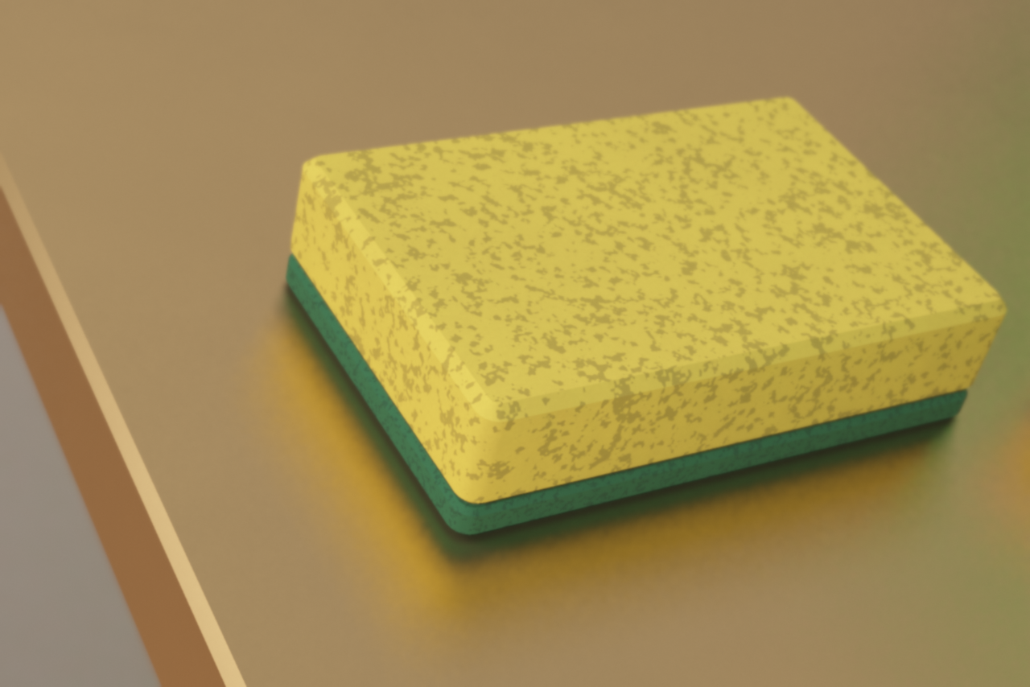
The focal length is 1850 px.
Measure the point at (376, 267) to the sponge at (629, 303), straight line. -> 4.2 cm
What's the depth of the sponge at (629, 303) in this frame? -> 30.7 cm
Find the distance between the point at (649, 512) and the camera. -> 30.9 cm
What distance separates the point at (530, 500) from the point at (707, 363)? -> 3.6 cm
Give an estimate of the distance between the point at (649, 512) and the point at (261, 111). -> 12.8 cm
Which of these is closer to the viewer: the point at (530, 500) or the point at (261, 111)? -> the point at (530, 500)
